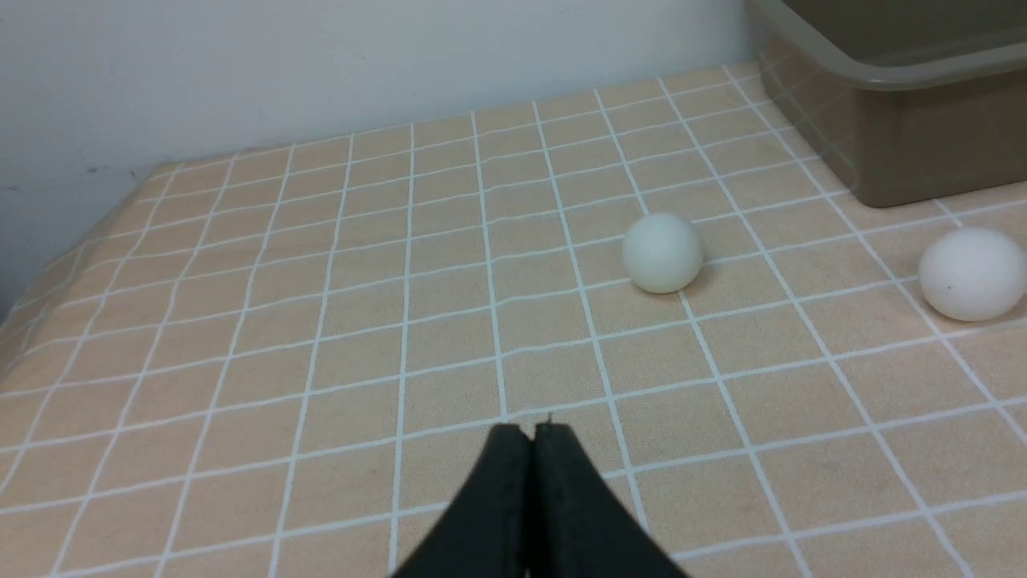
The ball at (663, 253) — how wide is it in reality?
3.8 cm
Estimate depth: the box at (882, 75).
31.3 cm
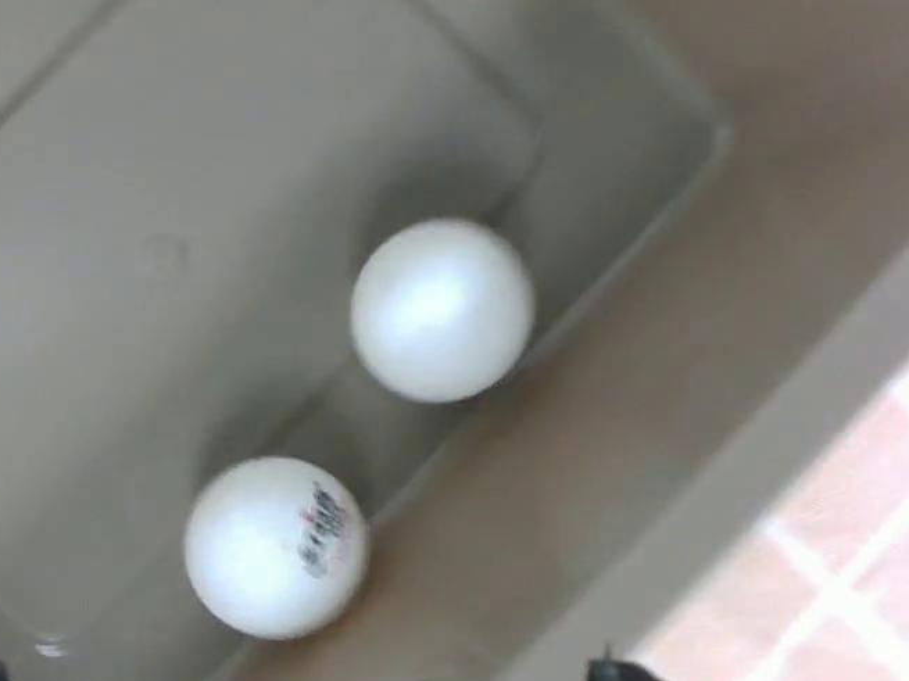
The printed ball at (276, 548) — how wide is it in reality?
4.0 cm
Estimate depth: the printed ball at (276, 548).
26.3 cm
